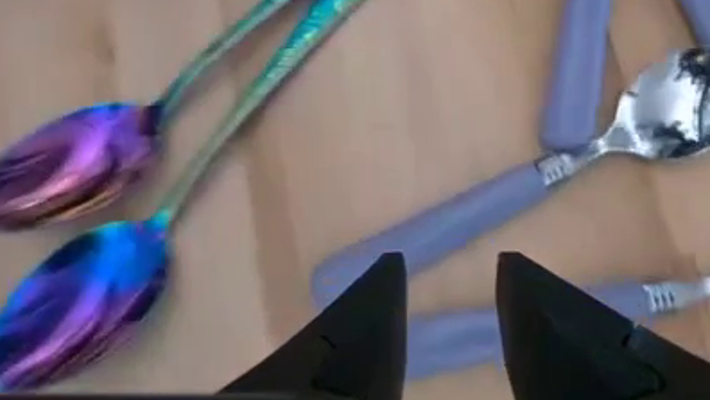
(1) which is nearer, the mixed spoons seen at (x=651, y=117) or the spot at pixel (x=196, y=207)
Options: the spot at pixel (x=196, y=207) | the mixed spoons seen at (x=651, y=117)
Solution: the mixed spoons seen at (x=651, y=117)
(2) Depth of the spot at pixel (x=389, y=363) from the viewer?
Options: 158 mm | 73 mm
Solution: 73 mm
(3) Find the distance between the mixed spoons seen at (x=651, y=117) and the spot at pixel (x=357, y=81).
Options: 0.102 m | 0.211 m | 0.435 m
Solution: 0.102 m
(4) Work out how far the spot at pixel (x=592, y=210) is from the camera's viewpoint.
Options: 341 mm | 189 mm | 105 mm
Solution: 189 mm
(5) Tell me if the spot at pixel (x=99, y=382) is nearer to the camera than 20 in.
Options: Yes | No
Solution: Yes
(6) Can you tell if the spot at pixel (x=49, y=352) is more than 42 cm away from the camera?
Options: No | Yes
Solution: No
